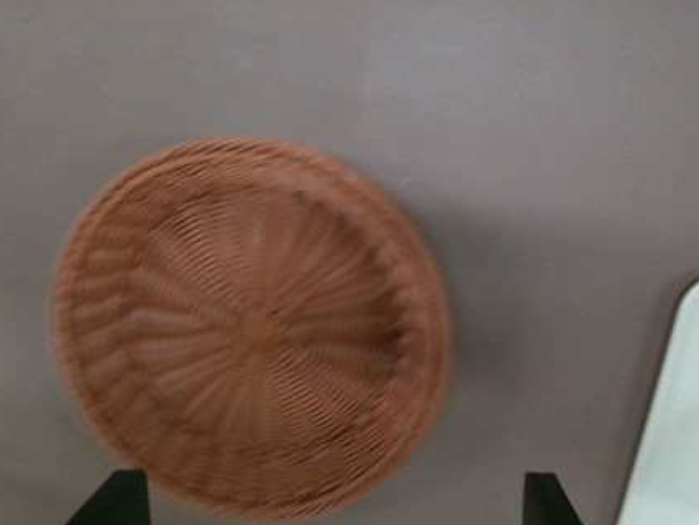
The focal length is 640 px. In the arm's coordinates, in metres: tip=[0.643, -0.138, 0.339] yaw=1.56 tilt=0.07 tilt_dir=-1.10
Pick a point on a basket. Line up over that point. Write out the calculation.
Basket: at (251, 325)
Where the gripper would land: (395, 268)
Error right in the picture ≈ -0.113 m
Error up in the picture ≈ -0.052 m
Picture right, in the arm's axes = (cos(yaw), sin(yaw)) = (cos(1.56), sin(1.56)) = (0.011, 1.000)
Picture up, in the arm's axes = (-sin(yaw), cos(yaw)) = (-1.000, 0.011)
Move = error right · picture right + error up · picture up = -0.113 · (0.011, 1.000) + (-0.052) · (-1.000, 0.011) = (0.051, -0.114) m
New position = tip + move = (0.643, -0.138) + (0.051, -0.114) = (0.694, -0.252) m
Length of the move = √(0.051² + (-0.114)²) = 0.125 m
Already lined up (within 0.02 m)? 0.125 ≥ 0.02, so no
